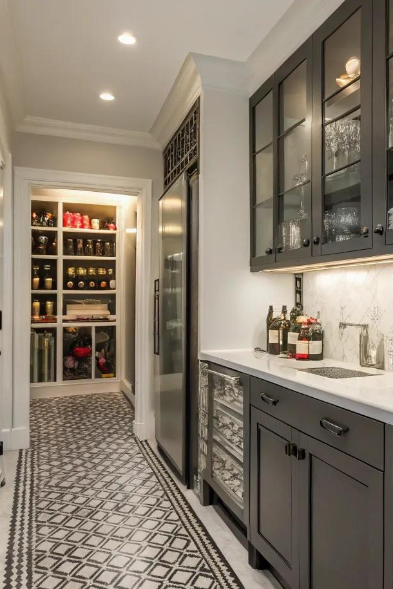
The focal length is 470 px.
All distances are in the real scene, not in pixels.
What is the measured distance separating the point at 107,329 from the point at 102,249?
113 centimetres

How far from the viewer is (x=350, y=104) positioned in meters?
2.07

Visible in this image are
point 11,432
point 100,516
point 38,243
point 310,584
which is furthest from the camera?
point 38,243

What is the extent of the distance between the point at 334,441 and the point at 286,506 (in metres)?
0.50

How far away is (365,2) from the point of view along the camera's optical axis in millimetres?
1956

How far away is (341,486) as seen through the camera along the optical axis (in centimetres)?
149

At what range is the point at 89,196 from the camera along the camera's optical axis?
6.38m

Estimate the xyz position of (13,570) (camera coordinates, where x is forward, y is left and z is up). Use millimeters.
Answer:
(2276, 879, -1332)

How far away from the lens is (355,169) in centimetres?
203

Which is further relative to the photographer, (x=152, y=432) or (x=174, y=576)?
(x=152, y=432)

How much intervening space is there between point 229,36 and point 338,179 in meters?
1.22

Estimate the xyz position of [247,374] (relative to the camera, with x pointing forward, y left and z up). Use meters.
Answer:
(2.25, -0.25, -0.39)

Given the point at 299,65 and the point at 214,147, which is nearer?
the point at 299,65

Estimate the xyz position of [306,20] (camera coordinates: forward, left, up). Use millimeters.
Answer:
(2418, -563, 1389)

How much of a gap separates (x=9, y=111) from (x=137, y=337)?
2163mm

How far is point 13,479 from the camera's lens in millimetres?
3468

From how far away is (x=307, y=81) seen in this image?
2.43 metres

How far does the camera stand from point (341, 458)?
4.88ft

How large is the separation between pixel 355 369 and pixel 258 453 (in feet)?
2.07

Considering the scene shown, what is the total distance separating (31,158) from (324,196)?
113 inches

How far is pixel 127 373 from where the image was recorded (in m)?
6.17

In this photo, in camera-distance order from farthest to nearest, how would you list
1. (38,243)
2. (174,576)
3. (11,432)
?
(38,243) > (11,432) > (174,576)

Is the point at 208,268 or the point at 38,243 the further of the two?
the point at 38,243
